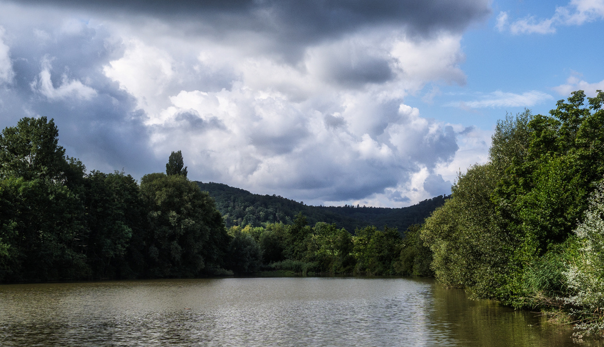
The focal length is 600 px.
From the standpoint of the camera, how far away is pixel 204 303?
141 ft

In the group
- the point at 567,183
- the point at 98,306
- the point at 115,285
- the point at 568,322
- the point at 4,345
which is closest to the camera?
the point at 4,345

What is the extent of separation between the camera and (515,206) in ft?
120

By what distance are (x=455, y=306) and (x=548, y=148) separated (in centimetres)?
1171

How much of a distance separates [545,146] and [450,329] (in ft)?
56.9

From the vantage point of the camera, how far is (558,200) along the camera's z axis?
107 feet

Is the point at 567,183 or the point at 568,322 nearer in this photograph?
the point at 568,322

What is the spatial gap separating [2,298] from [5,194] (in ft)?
102

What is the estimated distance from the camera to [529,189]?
123ft

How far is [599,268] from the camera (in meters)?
21.9

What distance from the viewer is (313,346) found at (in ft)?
71.5

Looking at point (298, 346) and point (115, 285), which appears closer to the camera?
point (298, 346)

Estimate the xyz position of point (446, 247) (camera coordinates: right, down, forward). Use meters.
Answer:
(13.06, 6.66, 55.07)

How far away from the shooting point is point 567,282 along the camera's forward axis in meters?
24.1

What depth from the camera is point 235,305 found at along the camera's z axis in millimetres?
40761

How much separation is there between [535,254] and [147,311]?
880 inches

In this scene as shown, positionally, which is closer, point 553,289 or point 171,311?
point 553,289

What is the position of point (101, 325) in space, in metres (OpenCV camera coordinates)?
(-9.42, 7.14, 28.14)

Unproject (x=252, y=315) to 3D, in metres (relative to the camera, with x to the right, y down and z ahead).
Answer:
(-2.77, 7.95, 33.75)

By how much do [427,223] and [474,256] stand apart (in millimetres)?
31804

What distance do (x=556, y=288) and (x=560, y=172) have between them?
22.4 ft

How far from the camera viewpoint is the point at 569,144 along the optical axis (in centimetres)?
3728

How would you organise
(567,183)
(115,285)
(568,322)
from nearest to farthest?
1. (568,322)
2. (567,183)
3. (115,285)
